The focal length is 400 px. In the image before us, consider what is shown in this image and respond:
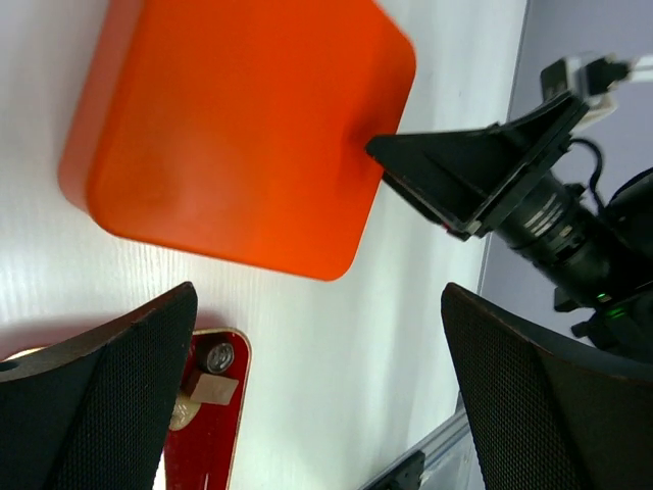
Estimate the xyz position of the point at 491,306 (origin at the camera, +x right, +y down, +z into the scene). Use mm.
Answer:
(50, 18, 121)

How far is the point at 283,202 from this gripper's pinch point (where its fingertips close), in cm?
9.7

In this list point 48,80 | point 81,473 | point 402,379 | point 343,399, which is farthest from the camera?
point 402,379

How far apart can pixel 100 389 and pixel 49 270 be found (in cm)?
16.9

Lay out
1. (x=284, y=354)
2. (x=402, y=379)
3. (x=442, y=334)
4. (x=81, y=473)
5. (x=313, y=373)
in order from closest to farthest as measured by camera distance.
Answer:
1. (x=81, y=473)
2. (x=284, y=354)
3. (x=313, y=373)
4. (x=402, y=379)
5. (x=442, y=334)

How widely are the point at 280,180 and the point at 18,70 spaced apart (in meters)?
0.14

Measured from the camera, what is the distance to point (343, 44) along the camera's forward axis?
236 mm

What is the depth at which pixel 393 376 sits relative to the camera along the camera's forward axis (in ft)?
1.65

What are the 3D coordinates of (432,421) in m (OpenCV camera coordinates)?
(0.162, 0.269, 0.617)

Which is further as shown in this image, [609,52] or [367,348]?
[609,52]

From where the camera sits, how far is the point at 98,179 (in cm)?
16.5

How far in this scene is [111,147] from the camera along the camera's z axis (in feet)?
0.54

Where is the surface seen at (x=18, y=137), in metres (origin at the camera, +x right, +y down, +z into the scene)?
(-0.153, -0.054, 0.196)

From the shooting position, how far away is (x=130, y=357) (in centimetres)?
9.8

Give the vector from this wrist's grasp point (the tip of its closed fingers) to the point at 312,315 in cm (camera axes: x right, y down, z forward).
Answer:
(-1.0, 4.6, 22.4)

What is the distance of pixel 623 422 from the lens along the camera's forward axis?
0.202 feet

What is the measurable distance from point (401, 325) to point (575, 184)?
0.876 ft

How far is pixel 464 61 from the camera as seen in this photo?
0.46 metres

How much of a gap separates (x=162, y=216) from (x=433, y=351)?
0.47 metres

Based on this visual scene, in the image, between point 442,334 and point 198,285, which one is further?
point 442,334

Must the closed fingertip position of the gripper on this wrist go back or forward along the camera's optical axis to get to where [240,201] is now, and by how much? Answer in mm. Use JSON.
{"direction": "forward", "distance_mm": 64}

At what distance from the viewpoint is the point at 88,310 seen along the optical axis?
0.24 m

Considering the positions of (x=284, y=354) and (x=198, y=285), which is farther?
(x=284, y=354)

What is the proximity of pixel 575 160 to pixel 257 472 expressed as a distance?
59.7cm

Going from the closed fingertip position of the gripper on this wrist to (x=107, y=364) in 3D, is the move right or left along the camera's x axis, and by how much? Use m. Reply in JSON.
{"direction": "left", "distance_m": 0.045}

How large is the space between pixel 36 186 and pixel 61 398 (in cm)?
17.7

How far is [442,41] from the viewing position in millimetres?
421
